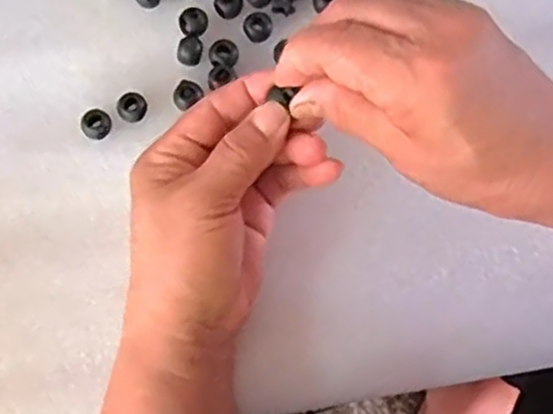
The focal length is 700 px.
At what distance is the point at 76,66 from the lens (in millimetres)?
379

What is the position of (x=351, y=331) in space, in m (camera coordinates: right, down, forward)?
(0.038, 0.063, 0.355)

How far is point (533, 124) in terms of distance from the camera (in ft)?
0.87

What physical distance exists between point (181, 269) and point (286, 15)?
16.6 centimetres

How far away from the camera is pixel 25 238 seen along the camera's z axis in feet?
1.14

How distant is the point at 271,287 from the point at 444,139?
0.13 meters

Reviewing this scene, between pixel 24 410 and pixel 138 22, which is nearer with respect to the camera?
pixel 24 410

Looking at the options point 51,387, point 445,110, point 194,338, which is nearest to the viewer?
point 445,110

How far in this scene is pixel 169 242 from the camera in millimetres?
296

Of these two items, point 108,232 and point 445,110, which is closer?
point 445,110

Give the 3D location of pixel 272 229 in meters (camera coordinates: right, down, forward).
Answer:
(-0.002, 0.012, 0.352)

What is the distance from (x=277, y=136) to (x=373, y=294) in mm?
101

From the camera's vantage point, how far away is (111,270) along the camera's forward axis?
0.35 metres

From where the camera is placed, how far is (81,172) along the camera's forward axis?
36.1cm

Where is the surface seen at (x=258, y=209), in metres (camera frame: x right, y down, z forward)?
(-0.009, 0.002, 0.342)

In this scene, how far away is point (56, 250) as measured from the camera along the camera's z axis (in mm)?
348

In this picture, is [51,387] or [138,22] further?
[138,22]

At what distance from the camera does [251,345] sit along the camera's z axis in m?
0.35

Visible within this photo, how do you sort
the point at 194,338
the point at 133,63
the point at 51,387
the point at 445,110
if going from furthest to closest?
the point at 133,63 > the point at 51,387 > the point at 194,338 > the point at 445,110

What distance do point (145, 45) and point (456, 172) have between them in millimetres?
194

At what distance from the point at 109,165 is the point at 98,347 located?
95 millimetres

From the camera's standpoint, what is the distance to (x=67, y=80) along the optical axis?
0.38m
